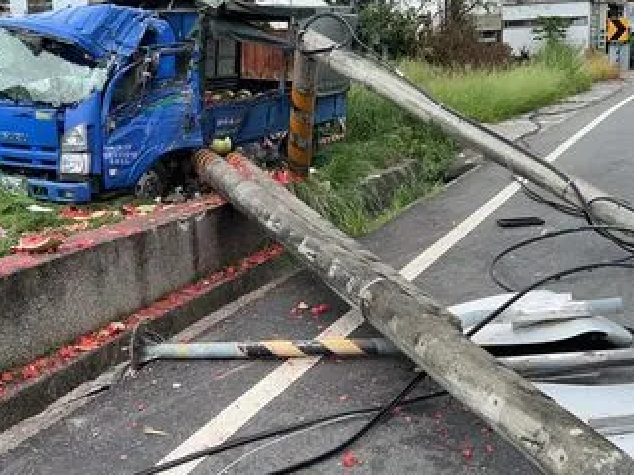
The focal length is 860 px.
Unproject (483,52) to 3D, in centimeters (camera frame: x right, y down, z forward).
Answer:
(466, -518, 2441)

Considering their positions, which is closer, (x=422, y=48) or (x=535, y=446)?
(x=535, y=446)

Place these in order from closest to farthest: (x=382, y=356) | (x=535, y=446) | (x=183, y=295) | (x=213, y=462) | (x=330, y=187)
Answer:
(x=535, y=446)
(x=213, y=462)
(x=382, y=356)
(x=183, y=295)
(x=330, y=187)

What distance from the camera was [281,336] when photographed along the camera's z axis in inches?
217

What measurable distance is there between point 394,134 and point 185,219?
20.8ft

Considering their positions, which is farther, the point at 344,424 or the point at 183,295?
the point at 183,295

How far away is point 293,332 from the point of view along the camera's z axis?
5.57m

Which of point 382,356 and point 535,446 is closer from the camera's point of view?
point 535,446

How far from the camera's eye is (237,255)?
7275 millimetres

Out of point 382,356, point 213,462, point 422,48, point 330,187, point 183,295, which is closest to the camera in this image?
point 213,462

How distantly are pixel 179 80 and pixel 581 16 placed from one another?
43.2 m

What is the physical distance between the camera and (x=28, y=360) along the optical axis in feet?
16.1

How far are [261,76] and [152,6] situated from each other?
6.75ft

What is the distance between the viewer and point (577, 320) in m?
4.66

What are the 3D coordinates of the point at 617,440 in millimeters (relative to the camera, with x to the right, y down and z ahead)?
(1317, 893, 3834)

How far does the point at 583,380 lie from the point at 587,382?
2 centimetres

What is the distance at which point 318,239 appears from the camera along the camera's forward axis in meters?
5.60

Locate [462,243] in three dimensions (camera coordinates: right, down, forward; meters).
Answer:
(1.30, 0.06, 7.82)

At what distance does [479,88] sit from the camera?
17746 mm

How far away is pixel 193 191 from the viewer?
769 centimetres

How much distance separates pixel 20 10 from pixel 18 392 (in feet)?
112

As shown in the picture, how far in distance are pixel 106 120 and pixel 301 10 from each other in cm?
347

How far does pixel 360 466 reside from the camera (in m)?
3.79
